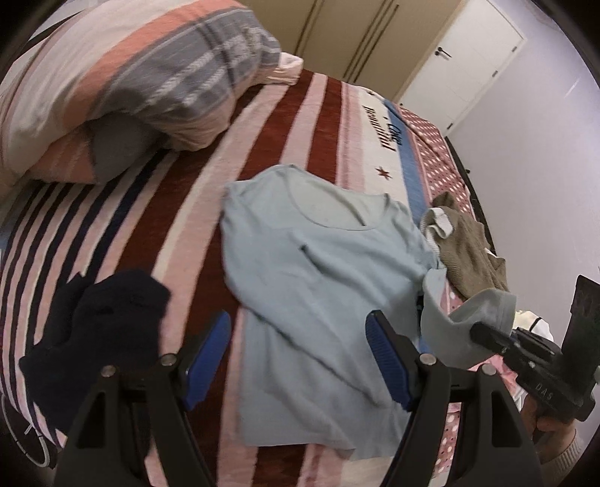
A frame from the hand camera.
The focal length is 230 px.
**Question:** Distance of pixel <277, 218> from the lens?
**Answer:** around 0.418 m

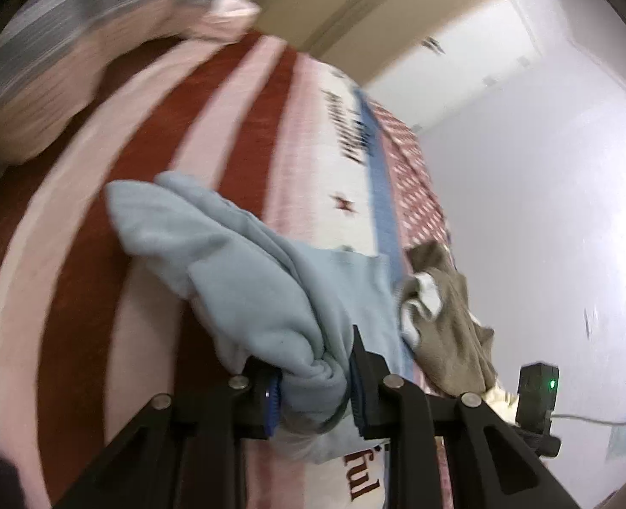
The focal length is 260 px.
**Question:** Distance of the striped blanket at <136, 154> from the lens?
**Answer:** around 0.245 m

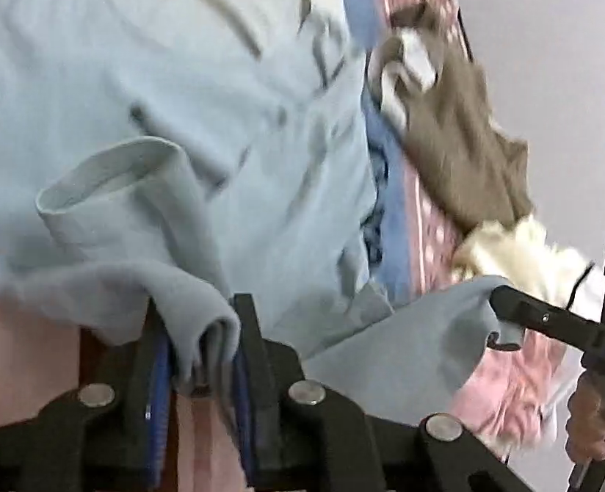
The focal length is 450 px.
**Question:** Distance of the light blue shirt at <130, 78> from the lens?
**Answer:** around 0.287 m

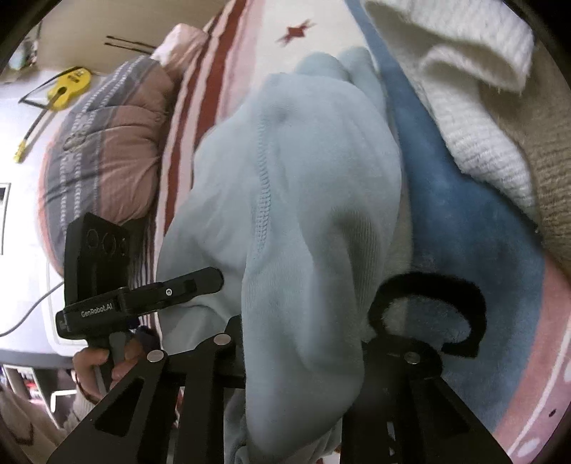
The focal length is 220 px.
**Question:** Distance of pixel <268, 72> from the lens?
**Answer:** around 0.185 m

